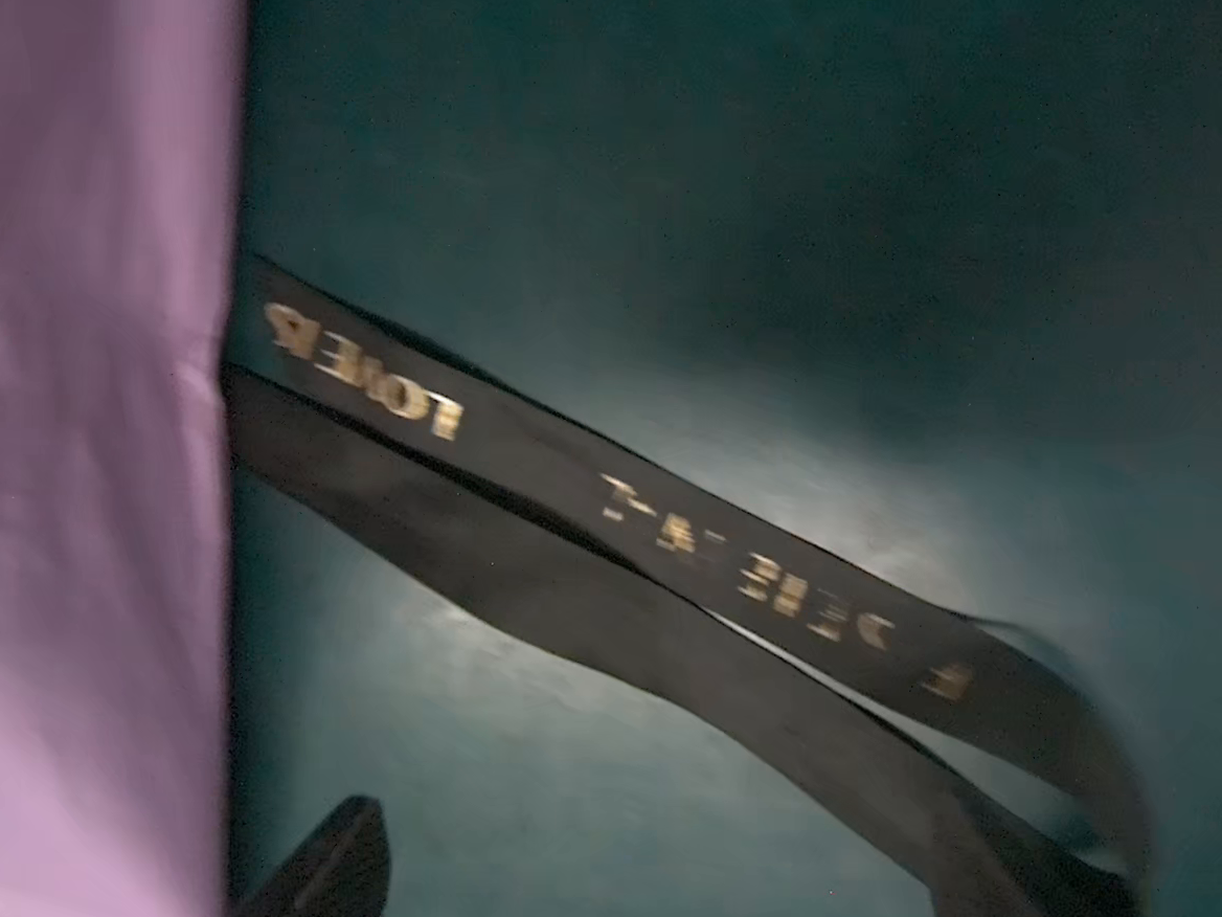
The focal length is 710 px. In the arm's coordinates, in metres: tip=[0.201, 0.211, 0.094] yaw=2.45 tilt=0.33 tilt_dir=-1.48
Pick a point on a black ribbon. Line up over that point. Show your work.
Black ribbon: pixel (598, 477)
Where the gripper would land: (723, 574)
Gap right in the picture ≈ -0.031 m
Gap up in the picture ≈ 0.021 m
Picture right, in the arm's axes = (cos(yaw), sin(yaw)) = (cos(2.45), sin(2.45)) = (-0.770, 0.638)
Picture up, in the arm's axes = (-sin(yaw), cos(yaw)) = (-0.638, -0.770)
Move = gap right × picture right + gap up × picture up = -0.031 × (-0.770, 0.638) + 0.021 × (-0.638, -0.770) = (0.010, -0.036) m
Target = tip + move = (0.201, 0.211) + (0.010, -0.036) = (0.211, 0.175) m
Length of the move = √(0.010² + (-0.036)²) = 0.037 m
Lined up before moving (within 0.02 m)? 0.037 ≥ 0.02, so no
